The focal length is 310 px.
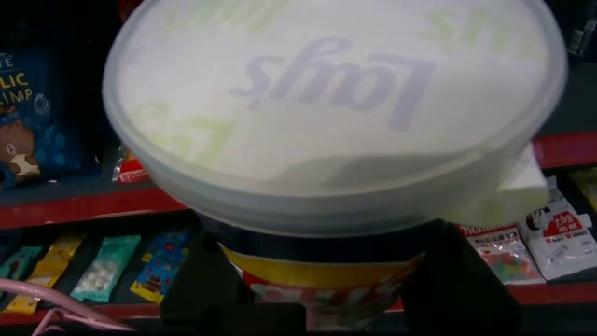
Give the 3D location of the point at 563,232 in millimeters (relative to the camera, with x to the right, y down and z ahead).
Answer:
(570, 124, 657)

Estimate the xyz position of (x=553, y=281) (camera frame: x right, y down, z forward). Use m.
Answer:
(0.521, 0.218, 0.627)

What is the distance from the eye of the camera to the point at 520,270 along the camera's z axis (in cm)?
63.9

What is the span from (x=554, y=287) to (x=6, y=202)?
1.073 metres

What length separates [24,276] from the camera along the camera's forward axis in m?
0.916

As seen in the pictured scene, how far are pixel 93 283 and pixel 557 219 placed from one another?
1.219 m

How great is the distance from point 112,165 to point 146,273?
44.9 centimetres

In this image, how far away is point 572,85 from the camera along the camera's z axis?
41.3cm

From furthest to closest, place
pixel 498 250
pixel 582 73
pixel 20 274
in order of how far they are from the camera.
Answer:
pixel 20 274, pixel 498 250, pixel 582 73

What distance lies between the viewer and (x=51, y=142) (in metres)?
0.530

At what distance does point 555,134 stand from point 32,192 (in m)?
0.821

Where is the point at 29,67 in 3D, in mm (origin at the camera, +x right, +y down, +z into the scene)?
(-488, -194, 535)

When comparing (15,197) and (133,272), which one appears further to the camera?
(133,272)

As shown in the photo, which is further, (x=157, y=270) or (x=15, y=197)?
(x=157, y=270)

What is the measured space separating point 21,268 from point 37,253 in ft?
0.186

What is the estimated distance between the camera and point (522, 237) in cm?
67.9

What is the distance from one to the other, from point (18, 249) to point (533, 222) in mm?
1524

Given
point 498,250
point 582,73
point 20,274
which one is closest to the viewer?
point 582,73

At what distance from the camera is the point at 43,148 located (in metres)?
0.529

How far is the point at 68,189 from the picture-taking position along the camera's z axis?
20.94 inches

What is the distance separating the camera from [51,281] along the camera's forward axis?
0.901 metres

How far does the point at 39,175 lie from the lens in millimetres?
541

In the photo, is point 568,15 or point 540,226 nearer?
point 568,15
